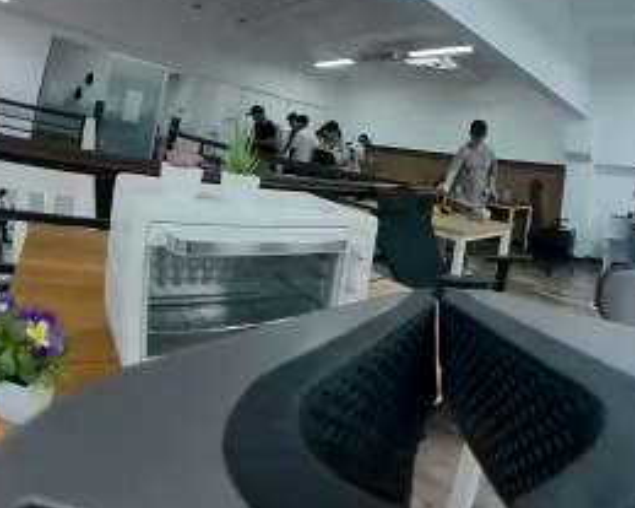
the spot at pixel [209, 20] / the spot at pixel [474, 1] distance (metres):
4.72
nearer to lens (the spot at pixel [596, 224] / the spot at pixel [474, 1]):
spot at pixel [474, 1]
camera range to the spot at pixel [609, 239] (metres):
4.25
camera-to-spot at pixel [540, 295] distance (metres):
3.48
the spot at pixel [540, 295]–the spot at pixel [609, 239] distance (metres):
1.99
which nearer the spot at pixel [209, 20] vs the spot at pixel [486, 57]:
spot at pixel [486, 57]
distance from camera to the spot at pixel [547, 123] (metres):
4.57
